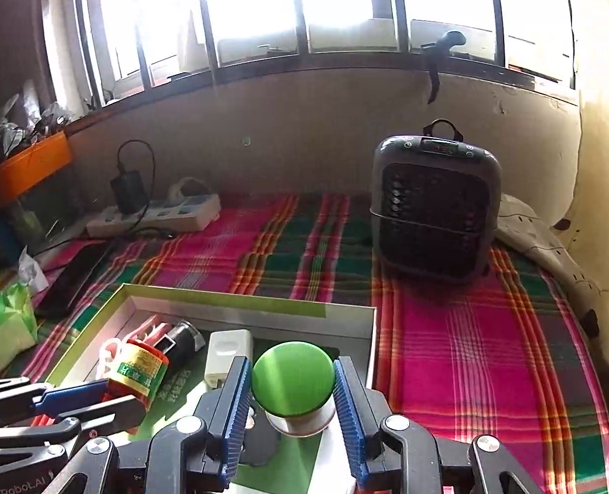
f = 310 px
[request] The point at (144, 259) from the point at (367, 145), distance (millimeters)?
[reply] 341
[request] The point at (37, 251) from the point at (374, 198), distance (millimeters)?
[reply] 633
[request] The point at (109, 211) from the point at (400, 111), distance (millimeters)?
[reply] 511
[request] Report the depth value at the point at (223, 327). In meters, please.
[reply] 0.250
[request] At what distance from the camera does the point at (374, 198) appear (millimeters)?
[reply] 275
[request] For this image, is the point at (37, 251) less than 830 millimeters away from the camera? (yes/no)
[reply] yes
